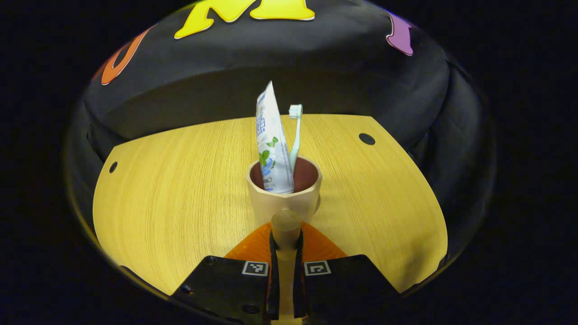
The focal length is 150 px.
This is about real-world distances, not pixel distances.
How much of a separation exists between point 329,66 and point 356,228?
1.359 ft

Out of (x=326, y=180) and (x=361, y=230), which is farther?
(x=326, y=180)

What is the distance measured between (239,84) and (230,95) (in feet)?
0.13

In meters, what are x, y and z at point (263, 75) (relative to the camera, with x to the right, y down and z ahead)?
(-0.059, -0.232, 0.265)

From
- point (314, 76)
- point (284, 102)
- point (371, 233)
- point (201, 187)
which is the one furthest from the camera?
point (284, 102)

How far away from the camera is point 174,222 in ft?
0.58

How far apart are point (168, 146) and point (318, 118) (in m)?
0.46

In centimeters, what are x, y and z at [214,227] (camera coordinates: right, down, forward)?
(-12.2, 11.9, 19.0)

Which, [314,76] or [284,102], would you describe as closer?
[314,76]

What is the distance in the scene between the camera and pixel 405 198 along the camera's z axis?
0.24 metres

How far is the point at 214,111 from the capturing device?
31.3cm

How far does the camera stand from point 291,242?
0.09 metres

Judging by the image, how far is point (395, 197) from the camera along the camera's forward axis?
0.25m

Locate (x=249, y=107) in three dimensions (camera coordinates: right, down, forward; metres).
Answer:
(-0.102, -0.166, 0.332)

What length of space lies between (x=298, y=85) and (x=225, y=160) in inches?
10.57

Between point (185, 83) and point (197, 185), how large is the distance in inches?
10.82

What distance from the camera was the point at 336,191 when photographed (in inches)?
10.07

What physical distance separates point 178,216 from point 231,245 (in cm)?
12.0

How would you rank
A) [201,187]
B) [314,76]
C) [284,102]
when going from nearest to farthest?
[201,187], [314,76], [284,102]

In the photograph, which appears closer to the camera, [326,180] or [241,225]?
[241,225]

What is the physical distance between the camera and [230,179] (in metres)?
0.26

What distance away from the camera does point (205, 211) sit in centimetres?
20.7

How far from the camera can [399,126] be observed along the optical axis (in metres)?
0.48
